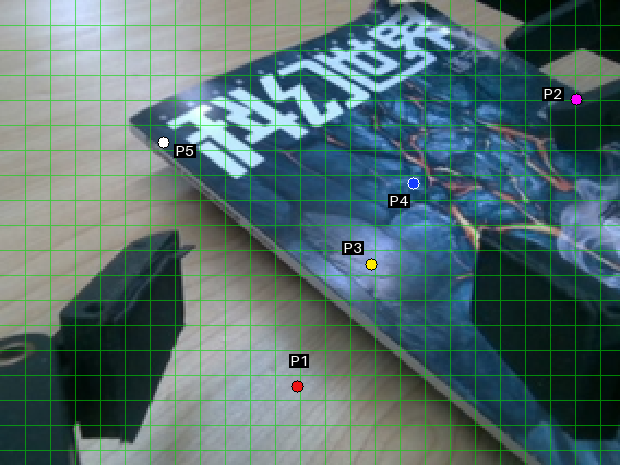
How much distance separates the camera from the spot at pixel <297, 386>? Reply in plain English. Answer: I'd estimate 13.1 cm.
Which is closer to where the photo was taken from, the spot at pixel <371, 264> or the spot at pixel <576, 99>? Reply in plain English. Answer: The spot at pixel <371, 264>, by the look of it.
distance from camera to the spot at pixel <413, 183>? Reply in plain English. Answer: I'd say 17.4 cm.
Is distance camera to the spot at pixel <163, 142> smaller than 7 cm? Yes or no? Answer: No.
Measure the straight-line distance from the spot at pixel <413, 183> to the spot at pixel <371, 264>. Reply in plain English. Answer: I get 4.6 cm.
